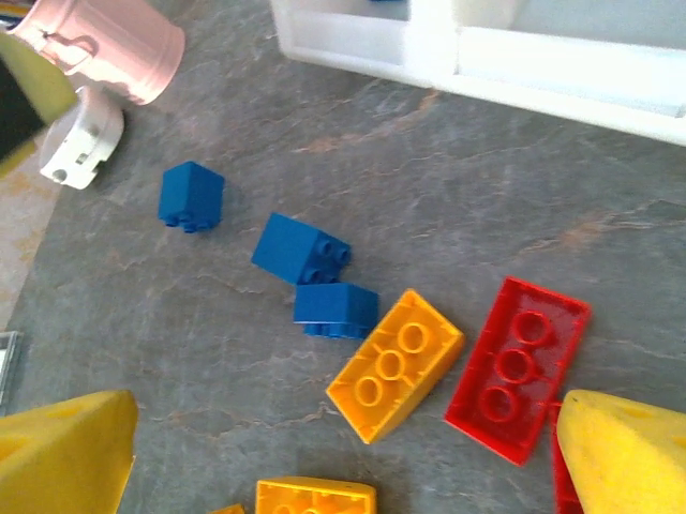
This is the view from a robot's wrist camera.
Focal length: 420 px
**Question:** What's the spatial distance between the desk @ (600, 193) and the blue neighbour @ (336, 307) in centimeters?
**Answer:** 12.7

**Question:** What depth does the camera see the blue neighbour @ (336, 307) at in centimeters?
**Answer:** 19.8

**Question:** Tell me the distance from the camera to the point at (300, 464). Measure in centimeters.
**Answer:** 22.2

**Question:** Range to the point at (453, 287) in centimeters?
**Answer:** 20.2

